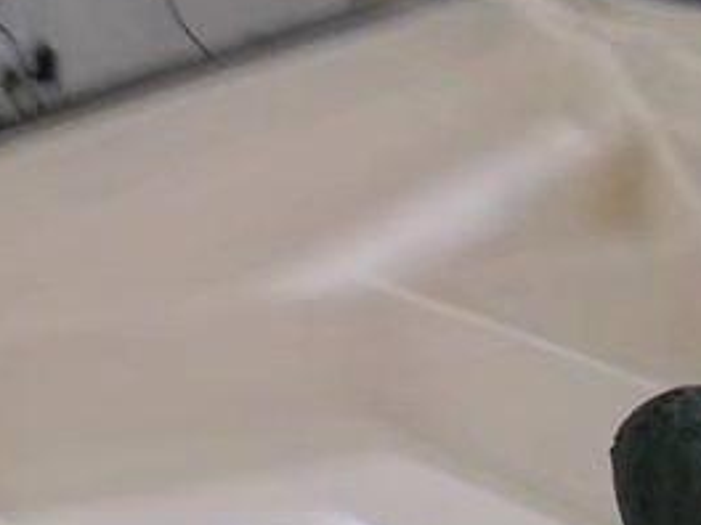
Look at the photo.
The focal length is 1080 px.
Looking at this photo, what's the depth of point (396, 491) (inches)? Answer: That's 8.4 inches.
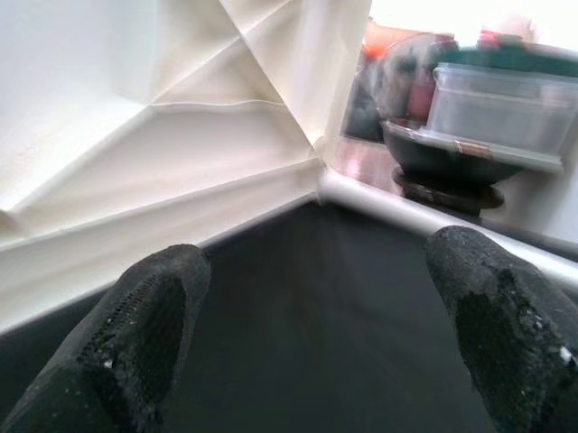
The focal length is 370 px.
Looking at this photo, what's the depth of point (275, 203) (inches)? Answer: That's 17.4 inches.
